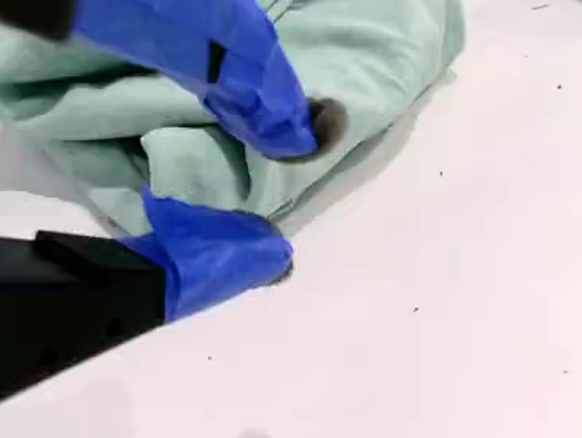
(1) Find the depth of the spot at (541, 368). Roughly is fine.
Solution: Looking through the camera, the spot at (541, 368) is about 6 inches away.
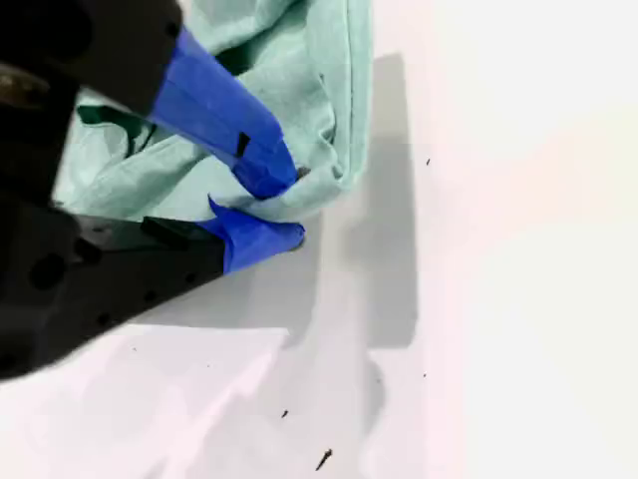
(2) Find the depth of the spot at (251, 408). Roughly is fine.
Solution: Looking through the camera, the spot at (251, 408) is about 7 inches away.
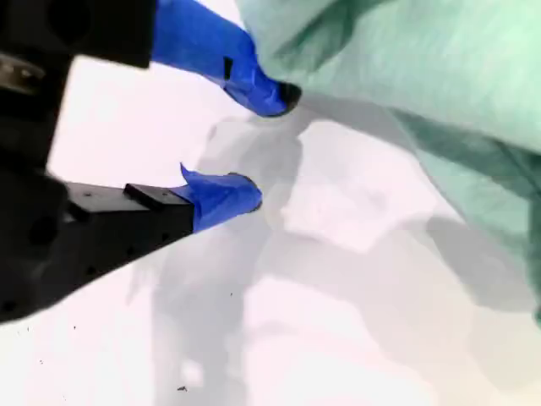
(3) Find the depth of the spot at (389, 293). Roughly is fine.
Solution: Looking through the camera, the spot at (389, 293) is about 5 inches away.
